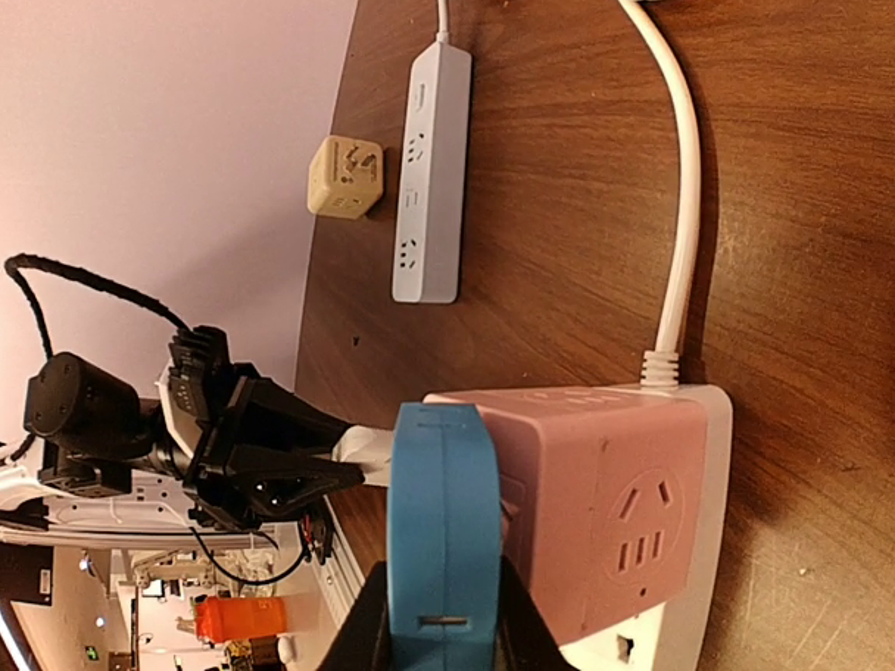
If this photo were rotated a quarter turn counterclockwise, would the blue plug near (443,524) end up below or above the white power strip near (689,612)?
Below
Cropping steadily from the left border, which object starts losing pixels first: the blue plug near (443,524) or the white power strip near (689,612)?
The blue plug
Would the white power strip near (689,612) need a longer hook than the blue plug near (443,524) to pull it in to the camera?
Yes
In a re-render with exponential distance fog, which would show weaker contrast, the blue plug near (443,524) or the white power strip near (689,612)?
The white power strip
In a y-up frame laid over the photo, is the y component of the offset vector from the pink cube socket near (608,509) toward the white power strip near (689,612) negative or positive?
Negative
